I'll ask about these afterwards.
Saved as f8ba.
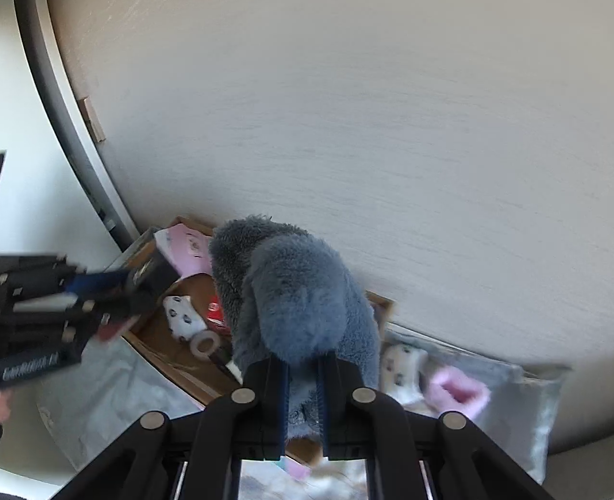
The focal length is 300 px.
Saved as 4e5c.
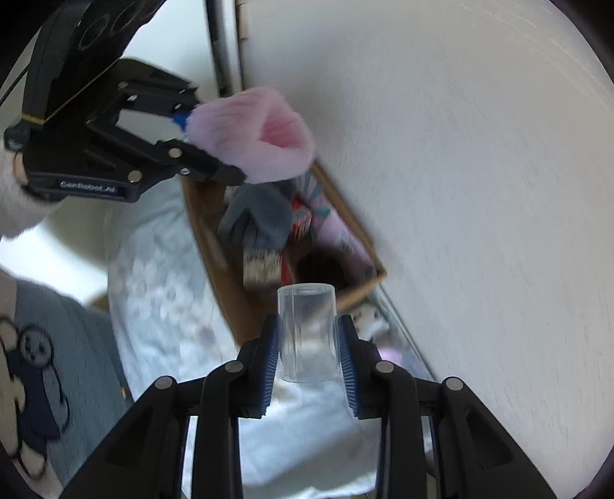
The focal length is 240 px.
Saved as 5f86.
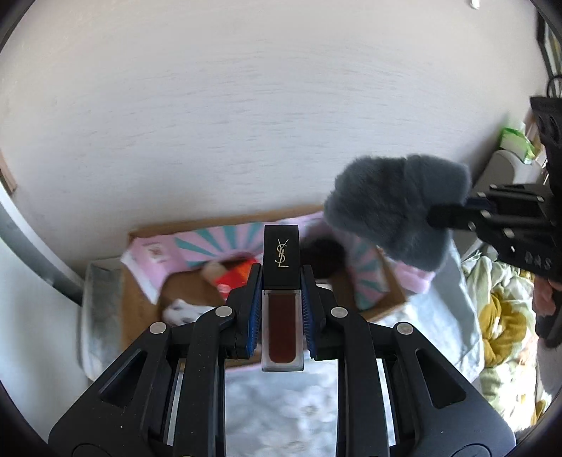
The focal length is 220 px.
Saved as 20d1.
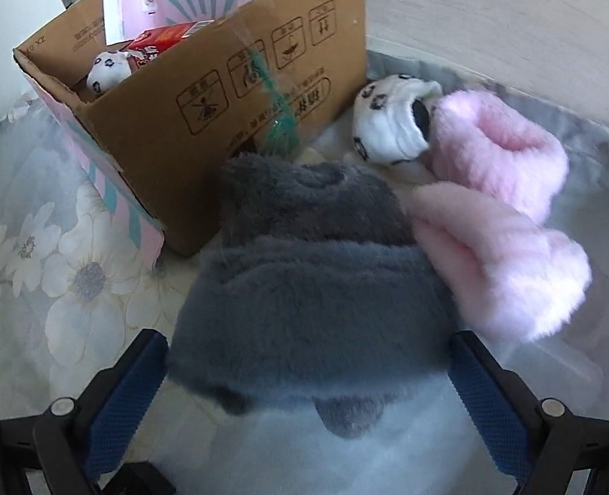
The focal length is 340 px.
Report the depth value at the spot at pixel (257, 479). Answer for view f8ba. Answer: About 240 millimeters.
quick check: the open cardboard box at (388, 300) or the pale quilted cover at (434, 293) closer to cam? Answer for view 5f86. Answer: It looks like the open cardboard box is nearer.
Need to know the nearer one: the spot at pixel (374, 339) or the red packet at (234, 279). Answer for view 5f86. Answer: The spot at pixel (374, 339), it seems.
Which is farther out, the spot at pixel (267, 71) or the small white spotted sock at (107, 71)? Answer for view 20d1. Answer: The small white spotted sock at (107, 71) is the farther one.
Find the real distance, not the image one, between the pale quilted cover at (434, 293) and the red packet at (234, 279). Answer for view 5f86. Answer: approx 382 millimeters
